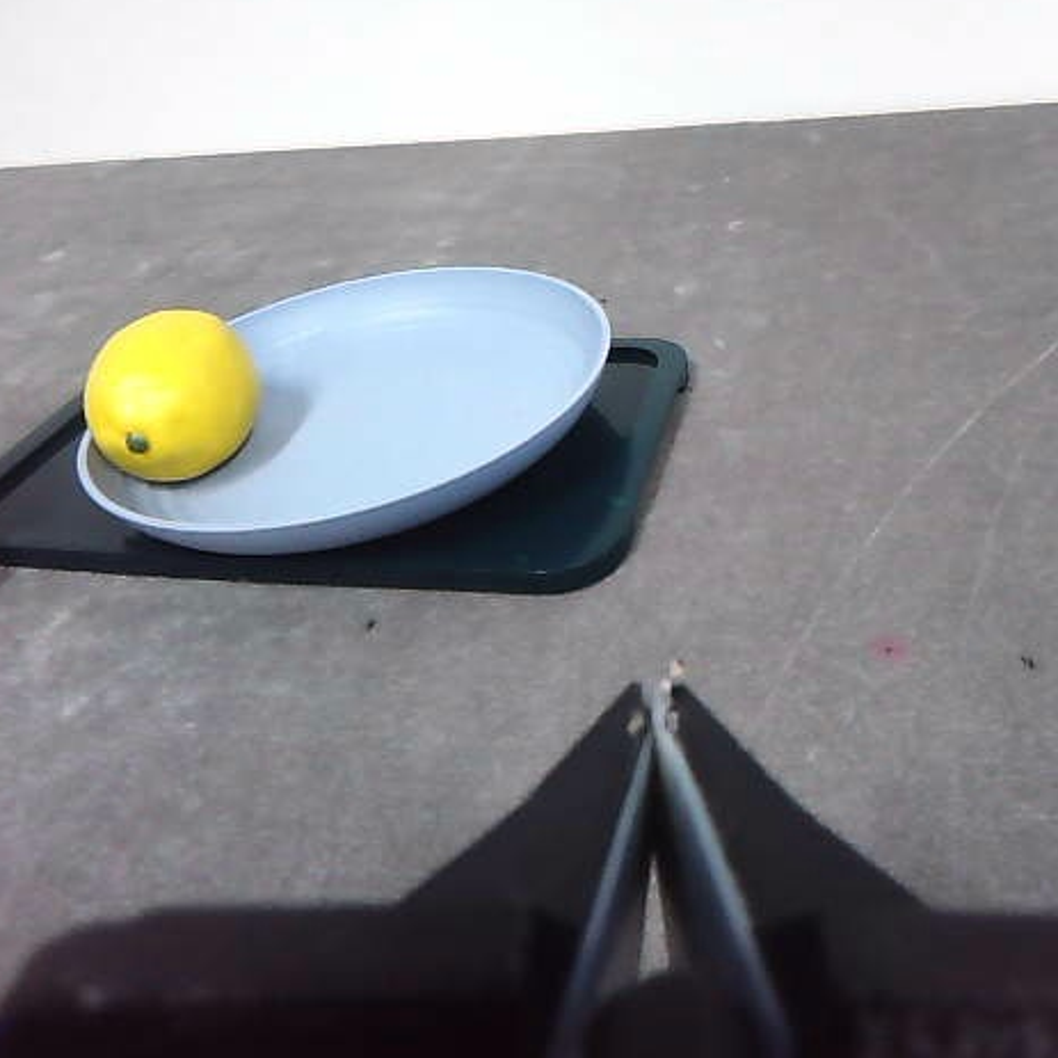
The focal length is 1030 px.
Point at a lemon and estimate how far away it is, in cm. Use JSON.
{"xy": [172, 389], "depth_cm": 36.1}
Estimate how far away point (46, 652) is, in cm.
33.2
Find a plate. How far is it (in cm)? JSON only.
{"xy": [417, 387], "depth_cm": 42.7}
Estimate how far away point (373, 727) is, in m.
0.289
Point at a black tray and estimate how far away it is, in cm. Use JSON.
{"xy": [558, 526], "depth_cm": 34.6}
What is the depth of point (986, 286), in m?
0.472
